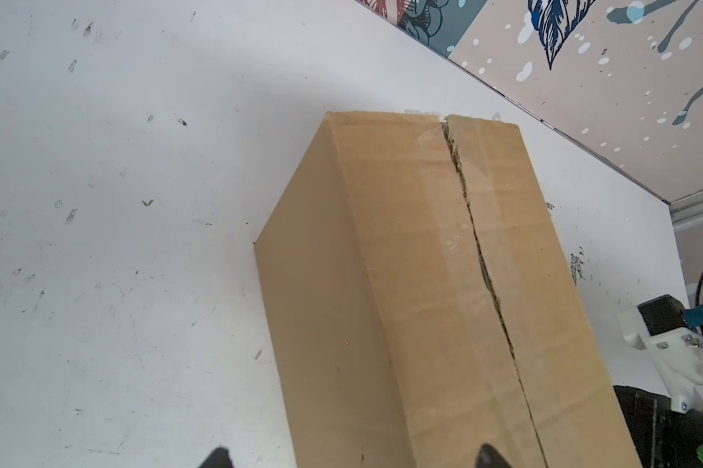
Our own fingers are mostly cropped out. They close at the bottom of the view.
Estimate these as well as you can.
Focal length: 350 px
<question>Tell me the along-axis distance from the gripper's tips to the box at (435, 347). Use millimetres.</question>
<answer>The box at (435, 347): 52 mm.</answer>
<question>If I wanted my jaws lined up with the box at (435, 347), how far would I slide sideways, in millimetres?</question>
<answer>That's 36 mm right.</answer>
